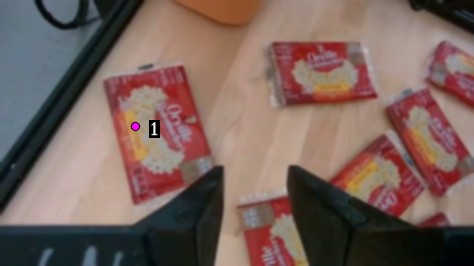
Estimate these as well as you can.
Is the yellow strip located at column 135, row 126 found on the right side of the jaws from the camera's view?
no
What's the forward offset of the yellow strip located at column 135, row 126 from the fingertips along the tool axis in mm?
That'd be 179 millimetres.
